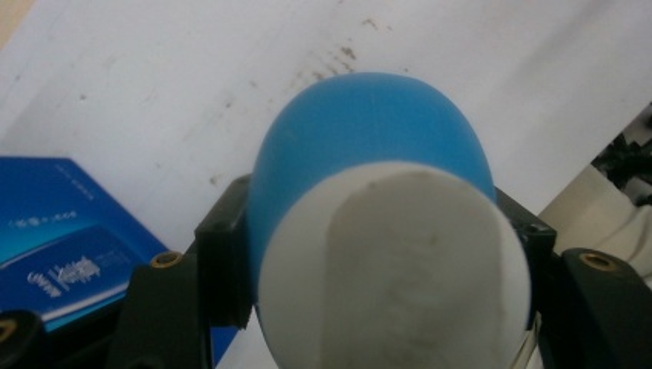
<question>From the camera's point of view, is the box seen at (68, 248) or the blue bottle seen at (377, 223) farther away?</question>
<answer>The box.</answer>
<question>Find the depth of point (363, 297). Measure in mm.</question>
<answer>That's 60 millimeters.</answer>
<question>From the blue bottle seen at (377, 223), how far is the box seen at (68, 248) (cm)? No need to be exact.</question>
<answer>~28 centimeters</answer>
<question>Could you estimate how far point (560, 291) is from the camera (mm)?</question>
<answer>Maybe 73 millimeters.</answer>
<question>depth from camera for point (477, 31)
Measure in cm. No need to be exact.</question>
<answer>I'd estimate 30 centimeters.</answer>
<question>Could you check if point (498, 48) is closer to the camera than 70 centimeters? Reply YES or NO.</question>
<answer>YES</answer>
